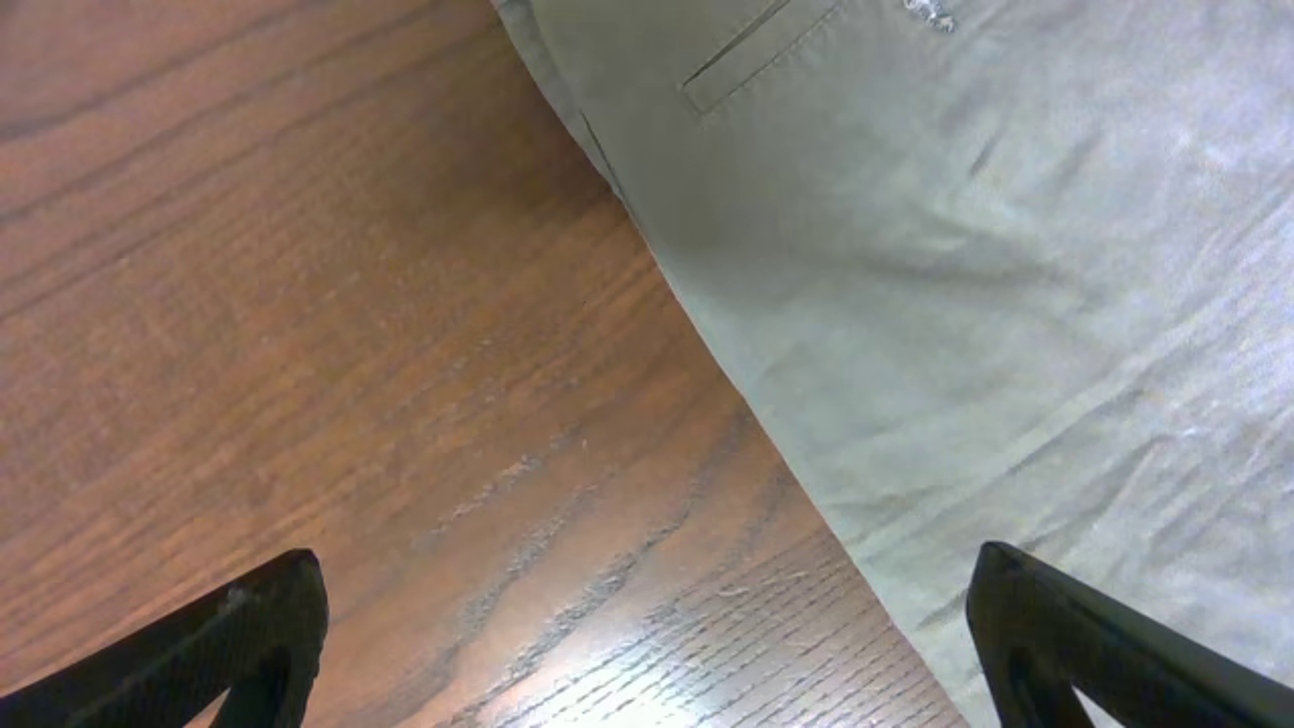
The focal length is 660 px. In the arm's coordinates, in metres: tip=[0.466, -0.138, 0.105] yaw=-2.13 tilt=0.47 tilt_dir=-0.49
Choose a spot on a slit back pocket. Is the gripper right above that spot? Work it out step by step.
Slit back pocket: pixel (761, 33)
Spot straight below the gripper: (654, 488)
Gap right in the picture ≈ 0.031 m
Gap up in the picture ≈ 0.134 m
Picture right, in the arm's axes = (cos(yaw), sin(yaw)) = (cos(-2.13), sin(-2.13)) = (-0.531, -0.848)
Picture up, in the arm's axes = (-sin(yaw), cos(yaw)) = (0.848, -0.531)
Move = gap right · picture right + gap up · picture up = 0.031 · (-0.531, -0.848) + 0.134 · (0.848, -0.531) = (0.097, -0.097) m
New position = tip + move = (0.466, -0.138) + (0.097, -0.097) = (0.563, -0.235) m
Distance to move = √(0.097² + (-0.097)²) = 0.137 m
Lined up (within 0.02 m)? 0.137 ≥ 0.02, so no
